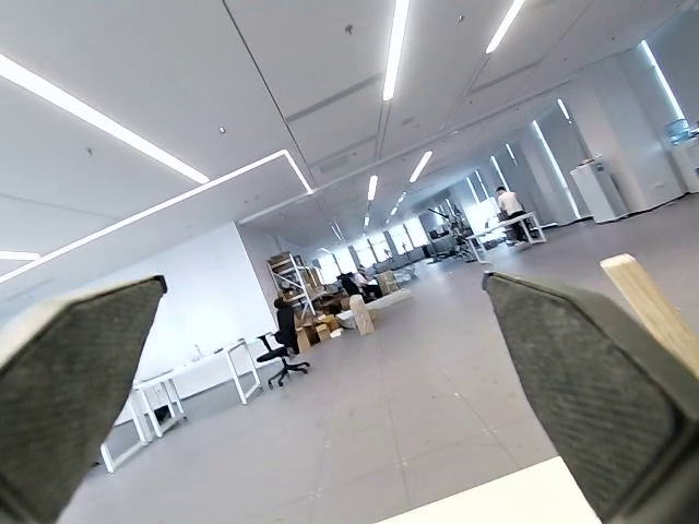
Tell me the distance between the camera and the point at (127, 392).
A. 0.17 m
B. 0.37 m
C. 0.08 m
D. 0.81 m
C
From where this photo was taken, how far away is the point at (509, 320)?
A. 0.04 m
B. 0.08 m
B
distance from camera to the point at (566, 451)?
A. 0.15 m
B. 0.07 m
B
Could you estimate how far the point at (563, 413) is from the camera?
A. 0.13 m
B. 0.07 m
B
